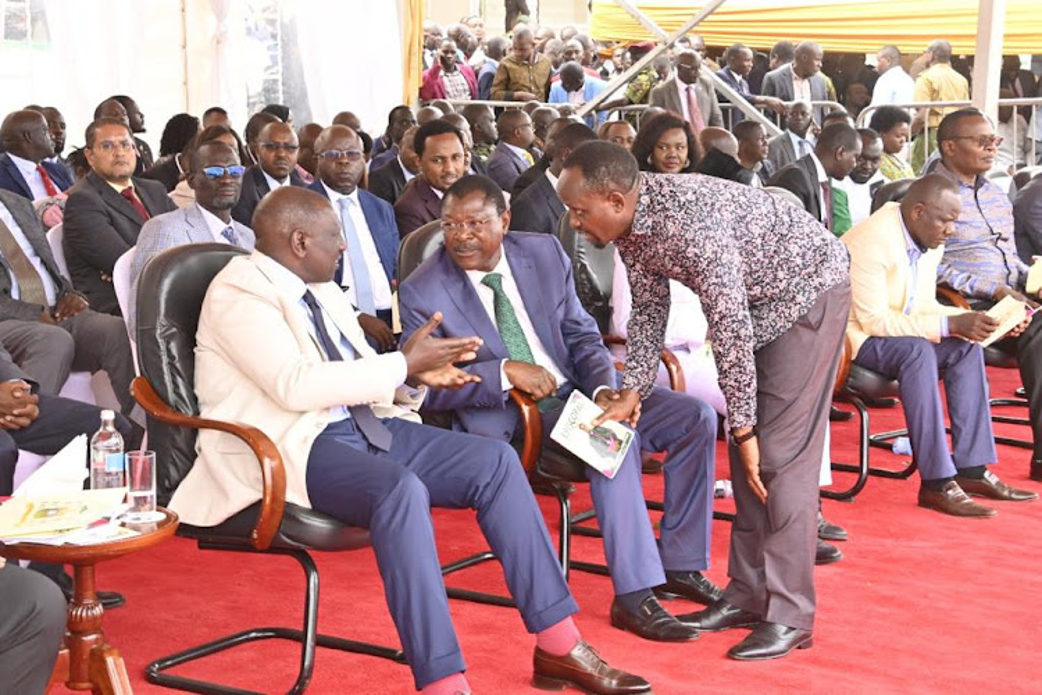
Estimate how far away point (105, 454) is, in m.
3.283
